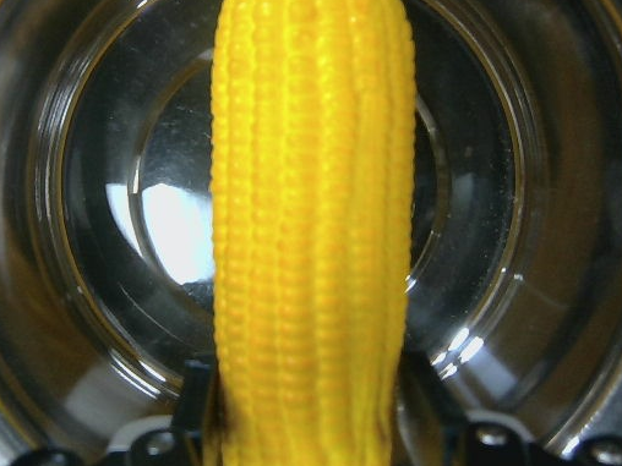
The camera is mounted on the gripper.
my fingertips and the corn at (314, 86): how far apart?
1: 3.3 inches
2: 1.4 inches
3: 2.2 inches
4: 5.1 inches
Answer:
1
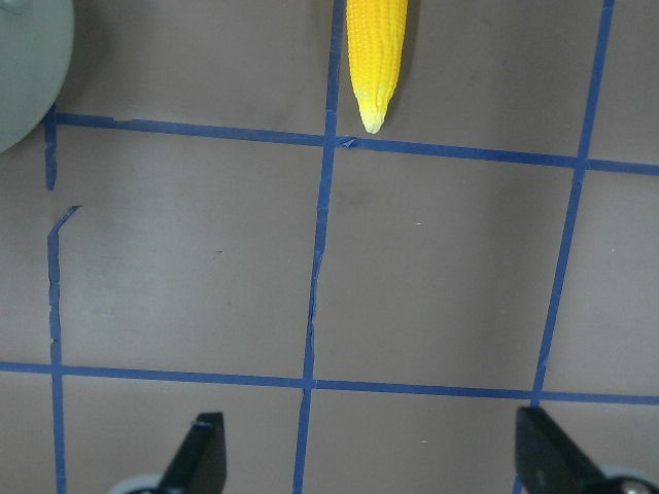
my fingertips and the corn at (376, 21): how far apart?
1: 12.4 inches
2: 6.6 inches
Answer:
1
